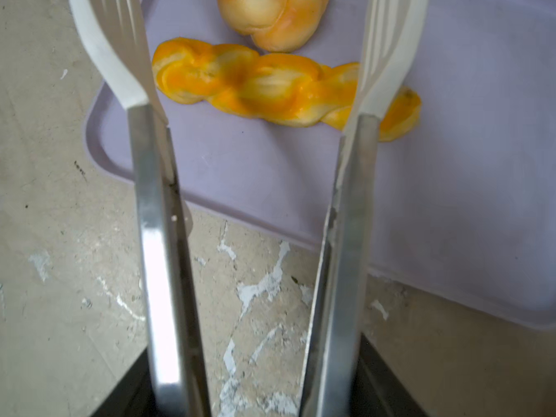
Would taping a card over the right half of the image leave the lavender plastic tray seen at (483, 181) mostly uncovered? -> no
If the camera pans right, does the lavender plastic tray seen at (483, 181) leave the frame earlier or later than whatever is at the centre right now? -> later
